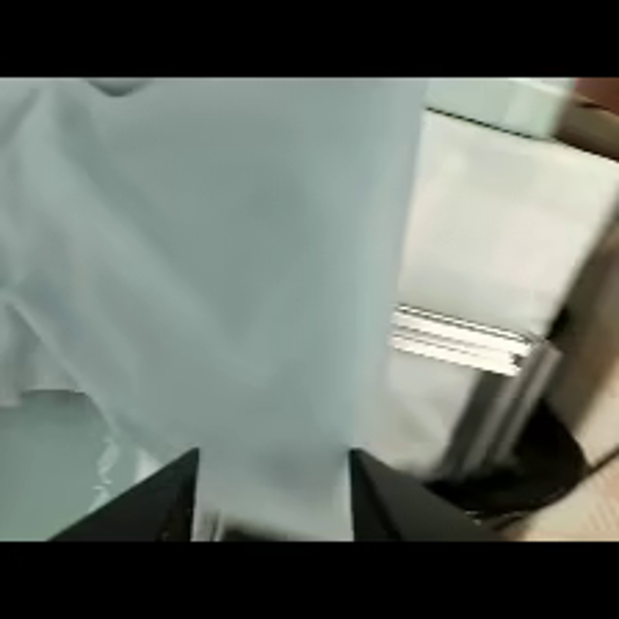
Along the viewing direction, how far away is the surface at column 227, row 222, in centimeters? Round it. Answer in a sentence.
The surface at column 227, row 222 lies at roughly 35 centimeters from the camera.

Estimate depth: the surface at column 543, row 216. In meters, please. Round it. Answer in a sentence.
In this image, the depth of the surface at column 543, row 216 is roughly 0.37 meters.

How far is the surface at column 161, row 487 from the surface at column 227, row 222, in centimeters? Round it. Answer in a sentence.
The real-world distance between the surface at column 161, row 487 and the surface at column 227, row 222 is approximately 22 centimeters.

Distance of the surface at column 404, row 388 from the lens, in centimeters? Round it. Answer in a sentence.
From the lens, the surface at column 404, row 388 is about 40 centimeters away.

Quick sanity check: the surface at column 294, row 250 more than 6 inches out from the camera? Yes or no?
yes

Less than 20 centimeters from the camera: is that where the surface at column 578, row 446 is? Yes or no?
no

